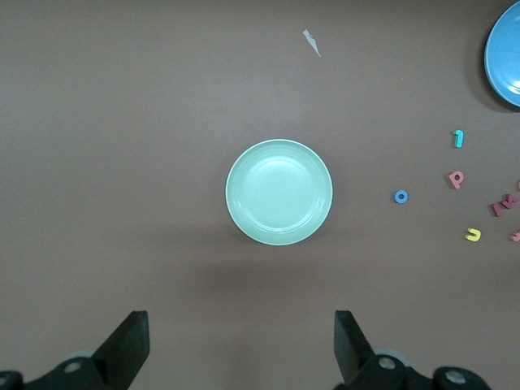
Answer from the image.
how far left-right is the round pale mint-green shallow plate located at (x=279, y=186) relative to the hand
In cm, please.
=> right: 4.1
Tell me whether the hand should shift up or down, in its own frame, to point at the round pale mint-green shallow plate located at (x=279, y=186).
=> up
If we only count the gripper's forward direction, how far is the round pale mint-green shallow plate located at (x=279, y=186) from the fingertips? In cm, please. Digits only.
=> 44.3
